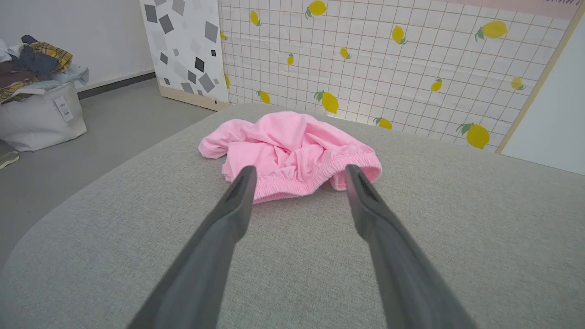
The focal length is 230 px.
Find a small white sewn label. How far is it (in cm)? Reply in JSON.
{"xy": [60, 101], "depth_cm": 89.3}
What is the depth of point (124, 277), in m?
0.20
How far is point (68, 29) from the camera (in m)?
1.11
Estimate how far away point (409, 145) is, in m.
0.40
